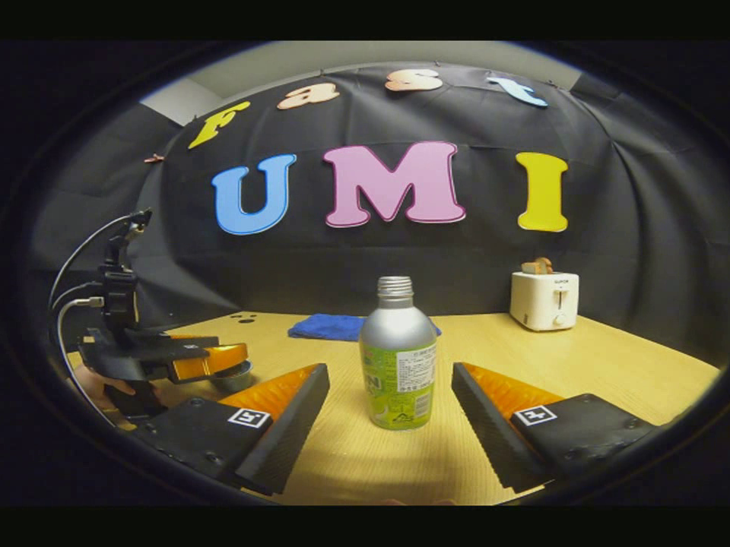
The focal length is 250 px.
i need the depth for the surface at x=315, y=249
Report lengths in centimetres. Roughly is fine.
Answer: 68 cm
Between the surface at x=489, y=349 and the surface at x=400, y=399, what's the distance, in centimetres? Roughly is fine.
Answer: 29 cm
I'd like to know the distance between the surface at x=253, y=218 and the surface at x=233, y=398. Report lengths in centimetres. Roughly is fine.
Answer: 68 cm
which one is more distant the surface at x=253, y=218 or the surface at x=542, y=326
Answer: the surface at x=253, y=218
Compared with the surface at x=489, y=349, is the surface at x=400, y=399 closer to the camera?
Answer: yes
